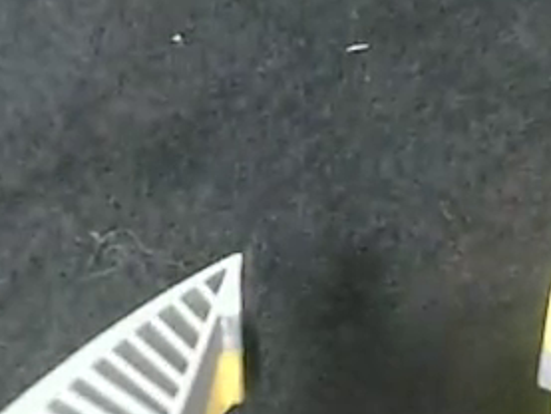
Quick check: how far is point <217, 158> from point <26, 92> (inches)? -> 1.2
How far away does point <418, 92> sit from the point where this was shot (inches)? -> 5.4
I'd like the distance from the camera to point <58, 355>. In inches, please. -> 5.7
